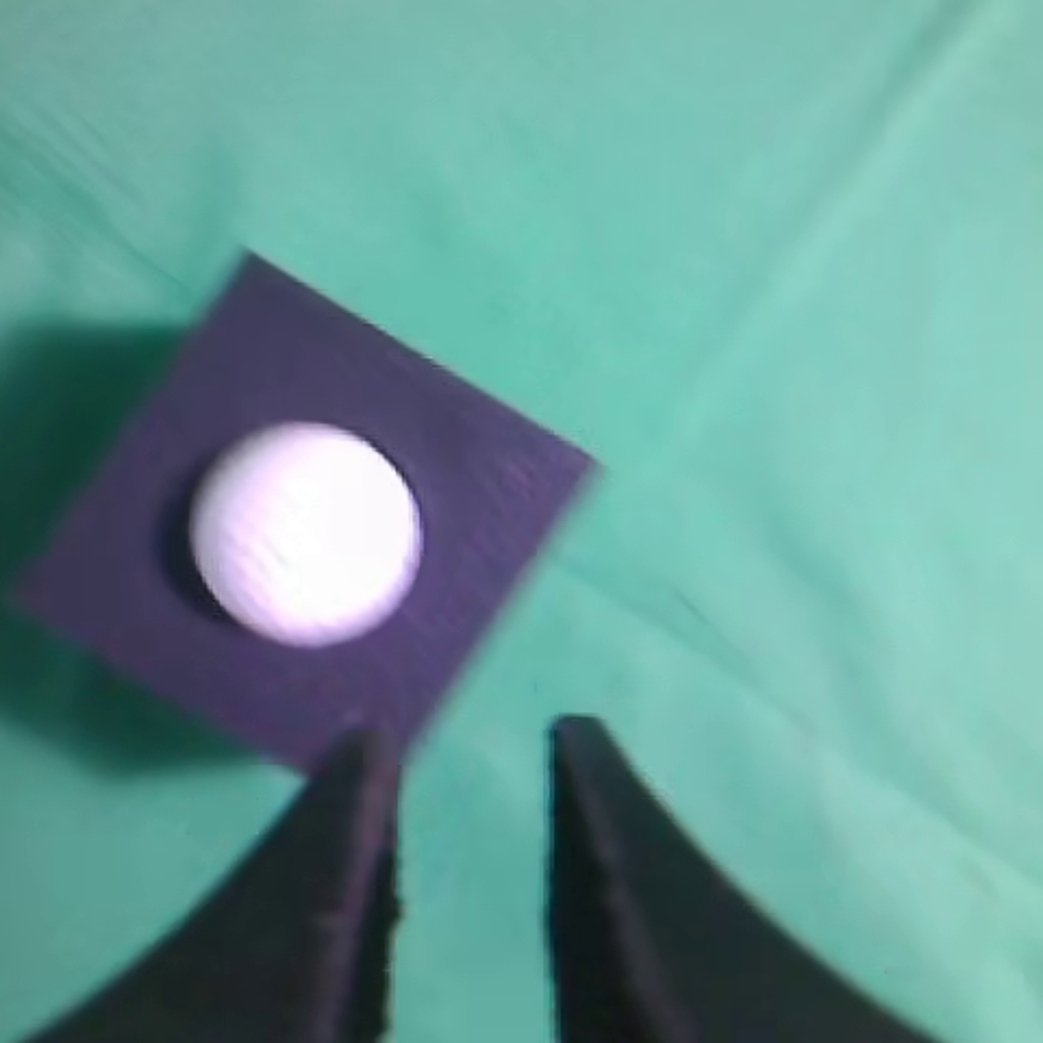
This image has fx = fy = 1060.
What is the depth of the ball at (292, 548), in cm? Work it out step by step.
Actual size: about 4.2 cm
Edges: (228, 613), (383, 458)
Apparent size = sqrt((383 - 228)^2 + (613 - 458)^2) = 219 px
Distance from the camera = focal length * actual size / apparent size = 1060 * 4.2 / 219 = 20.3 cm
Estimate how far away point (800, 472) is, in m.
0.295
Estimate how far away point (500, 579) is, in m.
0.214
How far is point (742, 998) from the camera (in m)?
0.067
